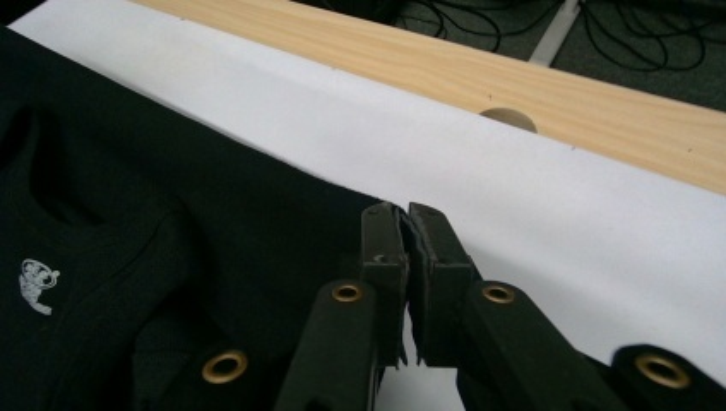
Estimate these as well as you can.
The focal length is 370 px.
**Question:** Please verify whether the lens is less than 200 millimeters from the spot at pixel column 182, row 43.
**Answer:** no

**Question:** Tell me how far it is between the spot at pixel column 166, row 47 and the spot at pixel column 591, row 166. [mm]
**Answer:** 394 millimeters

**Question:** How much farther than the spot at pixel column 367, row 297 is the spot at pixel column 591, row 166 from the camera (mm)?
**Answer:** 171 millimeters

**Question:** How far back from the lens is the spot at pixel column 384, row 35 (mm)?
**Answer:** 374 millimeters

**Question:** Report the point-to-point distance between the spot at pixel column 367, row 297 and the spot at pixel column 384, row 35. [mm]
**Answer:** 361 millimeters

